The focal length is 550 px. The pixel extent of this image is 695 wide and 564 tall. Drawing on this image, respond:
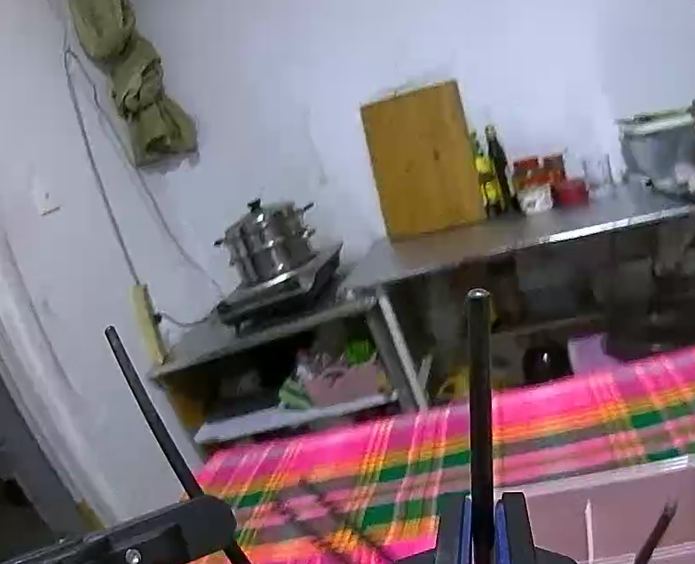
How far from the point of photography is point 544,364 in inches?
63.60

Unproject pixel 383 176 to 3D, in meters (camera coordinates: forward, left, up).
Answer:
(1.693, -0.102, 0.329)

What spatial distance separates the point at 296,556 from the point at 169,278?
138.6 centimetres

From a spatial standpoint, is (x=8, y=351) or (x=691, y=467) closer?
(x=691, y=467)

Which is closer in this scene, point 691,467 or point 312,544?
point 691,467

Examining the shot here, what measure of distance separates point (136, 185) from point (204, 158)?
269 millimetres

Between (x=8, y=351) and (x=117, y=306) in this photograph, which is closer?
(x=8, y=351)

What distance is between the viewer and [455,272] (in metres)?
1.605

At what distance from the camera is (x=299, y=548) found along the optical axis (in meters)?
0.515

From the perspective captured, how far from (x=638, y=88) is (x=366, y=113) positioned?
2.749ft

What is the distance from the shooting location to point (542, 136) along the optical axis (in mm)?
1550

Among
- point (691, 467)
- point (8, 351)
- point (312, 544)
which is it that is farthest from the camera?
point (8, 351)

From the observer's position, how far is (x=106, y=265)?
4.935 feet

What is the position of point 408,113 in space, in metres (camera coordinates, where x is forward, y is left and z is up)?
(1.605, -0.165, 0.513)

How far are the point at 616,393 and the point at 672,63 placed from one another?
132.4 cm

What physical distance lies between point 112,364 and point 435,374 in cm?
95.6

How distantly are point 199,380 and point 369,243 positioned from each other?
2.307 feet

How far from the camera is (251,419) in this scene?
1585 millimetres

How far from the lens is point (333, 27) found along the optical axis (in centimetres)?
162.5

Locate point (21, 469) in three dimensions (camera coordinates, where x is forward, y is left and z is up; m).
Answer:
(1.889, 1.406, -0.677)

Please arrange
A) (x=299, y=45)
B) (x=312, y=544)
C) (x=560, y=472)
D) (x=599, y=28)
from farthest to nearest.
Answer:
(x=299, y=45), (x=599, y=28), (x=312, y=544), (x=560, y=472)

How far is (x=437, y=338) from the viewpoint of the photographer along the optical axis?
1649 millimetres

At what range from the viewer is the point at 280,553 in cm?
52.0
